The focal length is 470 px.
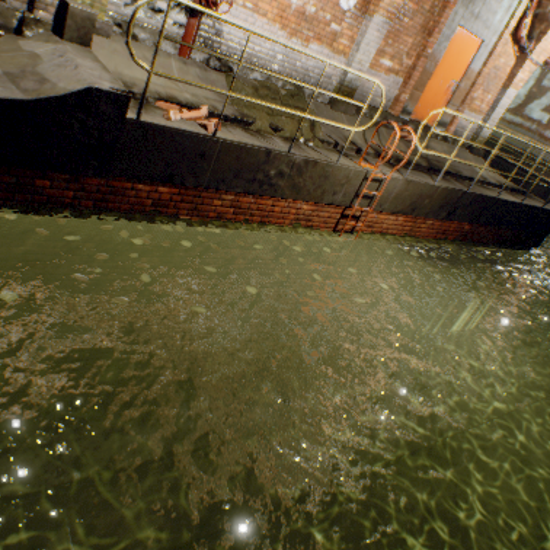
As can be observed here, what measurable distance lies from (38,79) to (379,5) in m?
6.23

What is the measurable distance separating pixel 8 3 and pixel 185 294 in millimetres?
4503

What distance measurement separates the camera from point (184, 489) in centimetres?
737

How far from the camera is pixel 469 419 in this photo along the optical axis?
12.1m

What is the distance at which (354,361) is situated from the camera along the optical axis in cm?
1109

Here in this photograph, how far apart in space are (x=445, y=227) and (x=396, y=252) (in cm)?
139

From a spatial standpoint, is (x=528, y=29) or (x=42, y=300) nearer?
(x=42, y=300)

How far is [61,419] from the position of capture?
6.93 m

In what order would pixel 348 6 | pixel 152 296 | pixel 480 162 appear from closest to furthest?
pixel 152 296
pixel 348 6
pixel 480 162

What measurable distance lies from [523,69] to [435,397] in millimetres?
8541

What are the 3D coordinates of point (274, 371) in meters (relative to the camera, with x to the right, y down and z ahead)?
(-0.02, 1.93, 9.63)

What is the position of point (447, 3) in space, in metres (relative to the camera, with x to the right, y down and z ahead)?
(3.46, -5.47, 9.05)

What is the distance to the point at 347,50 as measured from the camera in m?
8.64

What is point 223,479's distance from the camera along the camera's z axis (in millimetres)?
7802

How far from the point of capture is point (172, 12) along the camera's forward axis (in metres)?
6.64

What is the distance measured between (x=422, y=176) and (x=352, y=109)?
6.39 feet

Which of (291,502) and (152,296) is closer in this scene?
(152,296)

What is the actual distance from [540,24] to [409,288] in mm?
6975

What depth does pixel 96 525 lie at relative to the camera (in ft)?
21.2

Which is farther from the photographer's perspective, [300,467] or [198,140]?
[300,467]

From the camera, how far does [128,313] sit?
6.82 meters

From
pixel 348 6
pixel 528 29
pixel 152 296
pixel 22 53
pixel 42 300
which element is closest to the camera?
pixel 22 53

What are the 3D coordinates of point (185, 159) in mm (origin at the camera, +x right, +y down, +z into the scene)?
(-1102, -1440, 5634)
